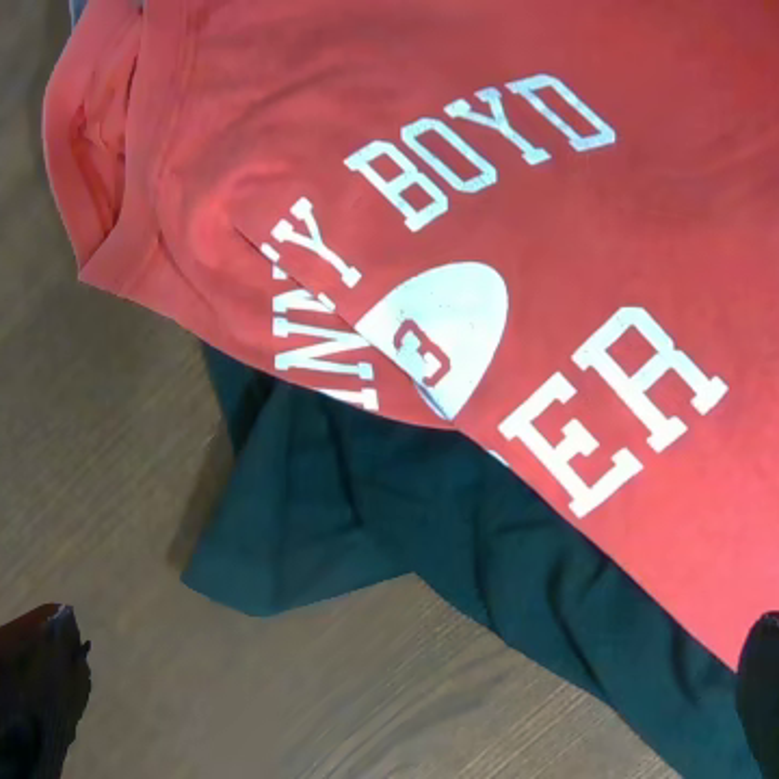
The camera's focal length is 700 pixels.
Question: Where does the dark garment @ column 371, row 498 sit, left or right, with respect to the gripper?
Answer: Left.

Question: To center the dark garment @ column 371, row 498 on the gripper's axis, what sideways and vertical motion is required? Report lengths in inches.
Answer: Left 0.7 inches; down 3.9 inches.

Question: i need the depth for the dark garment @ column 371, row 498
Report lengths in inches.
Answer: Roughly 12.0 inches.

